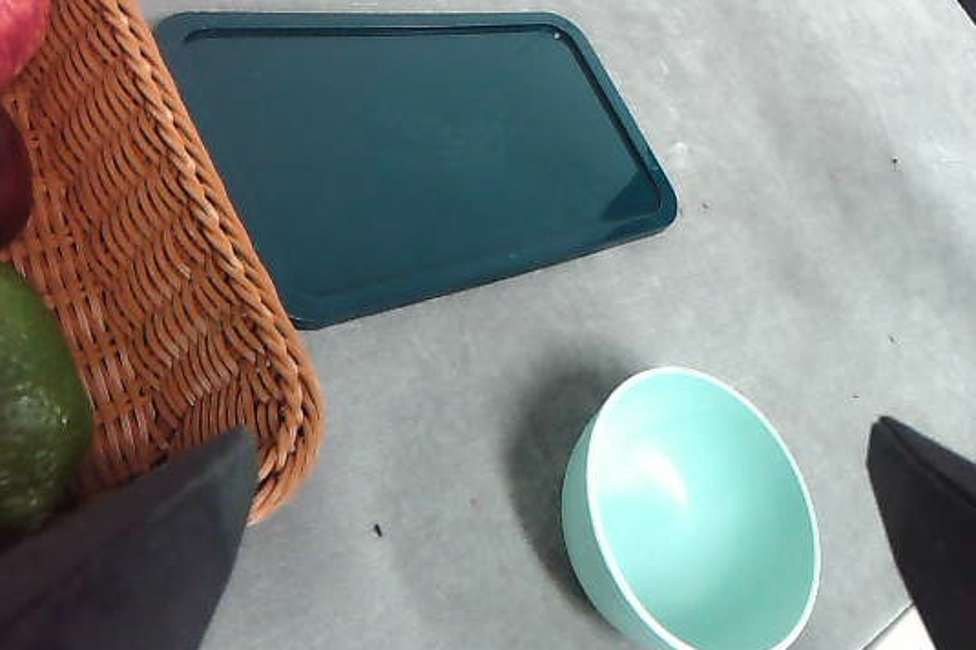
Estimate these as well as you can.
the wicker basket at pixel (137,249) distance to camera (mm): 298
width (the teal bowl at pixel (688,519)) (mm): 120
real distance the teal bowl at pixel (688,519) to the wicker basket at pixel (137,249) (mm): 260
